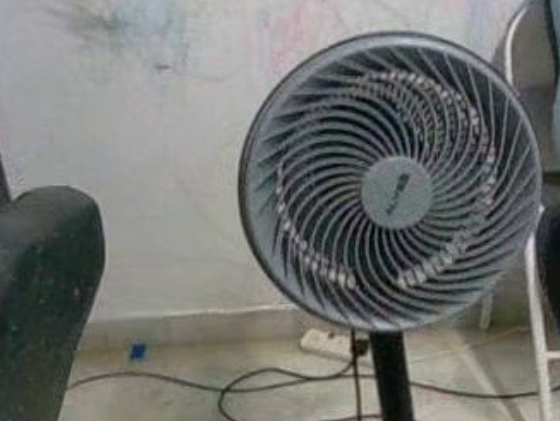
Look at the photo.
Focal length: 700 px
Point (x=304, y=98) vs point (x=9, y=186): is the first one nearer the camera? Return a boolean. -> true
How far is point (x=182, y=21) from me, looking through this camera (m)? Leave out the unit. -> 1.21
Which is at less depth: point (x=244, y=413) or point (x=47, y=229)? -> point (x=47, y=229)
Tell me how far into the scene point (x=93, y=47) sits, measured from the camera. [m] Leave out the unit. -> 1.23
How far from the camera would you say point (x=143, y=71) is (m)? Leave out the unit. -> 1.25
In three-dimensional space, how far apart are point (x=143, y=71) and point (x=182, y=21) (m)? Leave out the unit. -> 0.11
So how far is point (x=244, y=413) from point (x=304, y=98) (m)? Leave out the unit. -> 0.83
